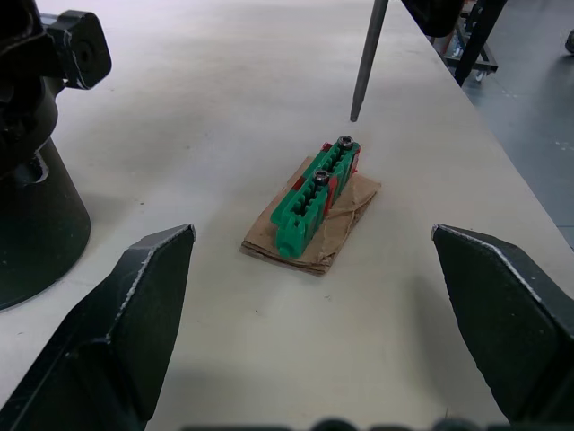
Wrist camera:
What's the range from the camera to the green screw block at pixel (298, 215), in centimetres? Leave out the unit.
10
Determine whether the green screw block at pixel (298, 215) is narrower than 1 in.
Yes
